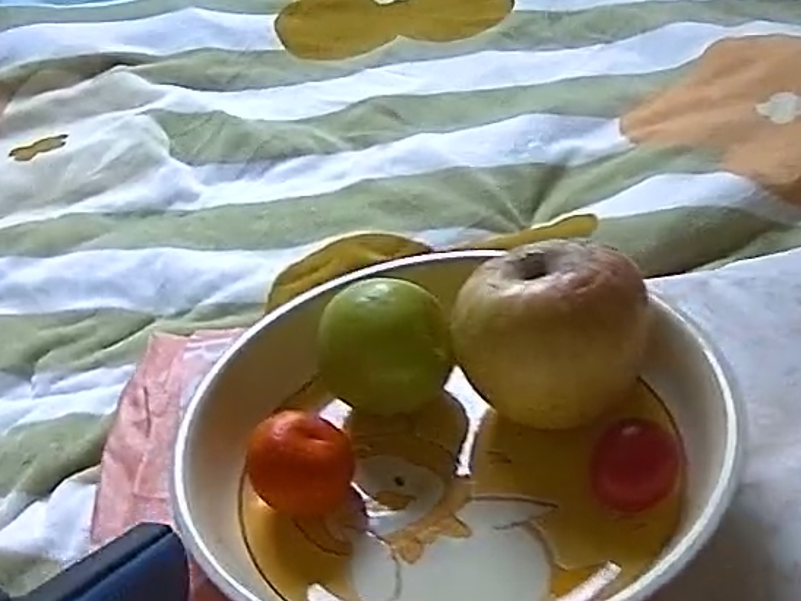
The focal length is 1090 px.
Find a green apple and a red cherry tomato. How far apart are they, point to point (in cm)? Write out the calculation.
Green apple: pixel (382, 342), depth ≈ 39.2 cm
Red cherry tomato: pixel (635, 464), depth ≈ 35.8 cm
Offset across the image ≈ 9.6 cm
Depth offset = 39.2 − 35.8 = 3.4 cm
Distance = √(offset across the image² + depth offset²) = √(9.6² + 3.4²) = 10.2 cm
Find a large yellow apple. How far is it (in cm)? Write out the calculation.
Position in the image: (551, 332)
Opposite edges: (474, 386), (640, 275)
Apparent size = √((640 − 474)² + (386 − 275)²) = 200 px
True size ≈ 7.0 cm
Depth = focal length × true size / apparent size = 1090 × 7.0 / 200 = 38.1 cm
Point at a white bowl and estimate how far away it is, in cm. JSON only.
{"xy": [706, 385], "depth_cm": 38.3}
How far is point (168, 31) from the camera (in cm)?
115.1
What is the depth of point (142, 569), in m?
0.13
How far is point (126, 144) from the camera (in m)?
0.98
